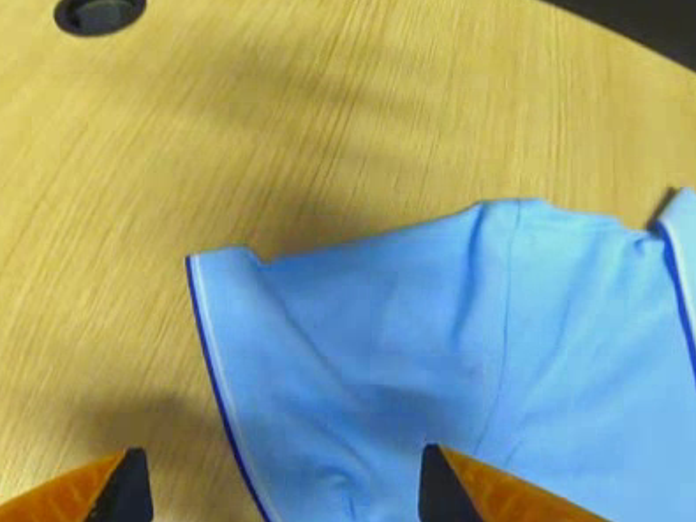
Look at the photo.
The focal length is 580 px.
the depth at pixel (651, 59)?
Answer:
34.3 centimeters
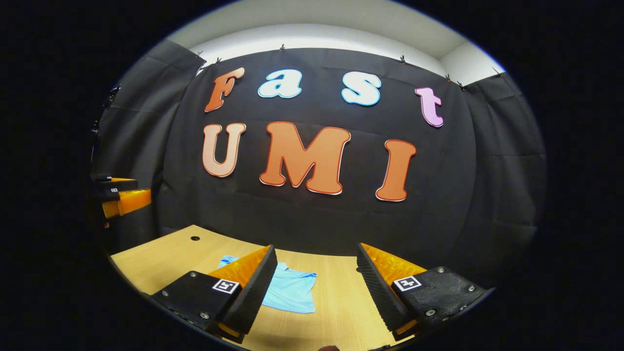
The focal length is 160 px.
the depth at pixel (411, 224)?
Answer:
62.2 centimeters
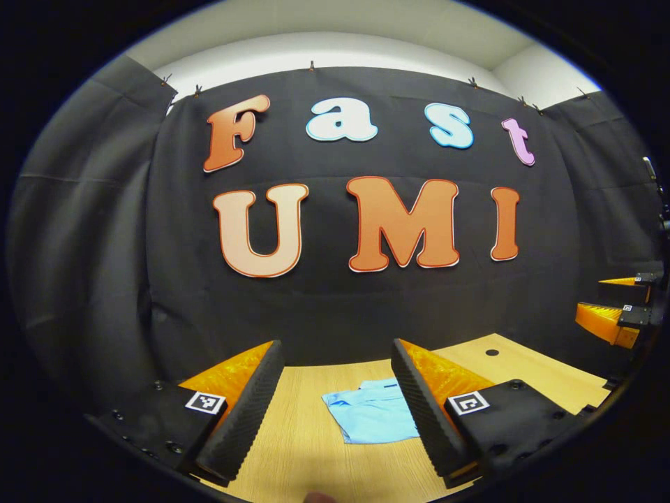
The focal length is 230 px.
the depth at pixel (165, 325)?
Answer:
59.2 centimeters
